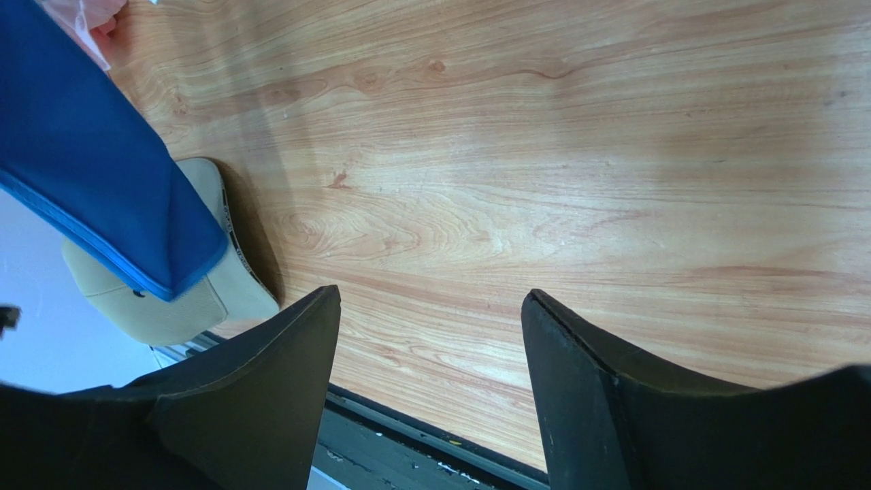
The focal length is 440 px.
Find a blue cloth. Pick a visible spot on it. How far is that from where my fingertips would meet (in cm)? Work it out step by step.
Where the fingertips would meet: pixel (428, 294), depth ≈ 14.9 cm
Blue cloth: pixel (89, 169), depth ≈ 25.5 cm
Forward = object depth - fingertip depth = 25.5 - 14.9 = 10.6 cm
Right of the fingertips ≈ -19.9 cm
Down from the fingertips ≈ -6.1 cm
Distance = √(forward² + right² + down²) = √(10.6² + (-19.9)² + (-6.1)²) = 23.4 cm
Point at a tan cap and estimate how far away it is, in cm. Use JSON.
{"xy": [228, 297], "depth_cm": 42.3}
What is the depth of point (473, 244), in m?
0.248
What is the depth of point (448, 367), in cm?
30.8
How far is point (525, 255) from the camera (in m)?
0.230
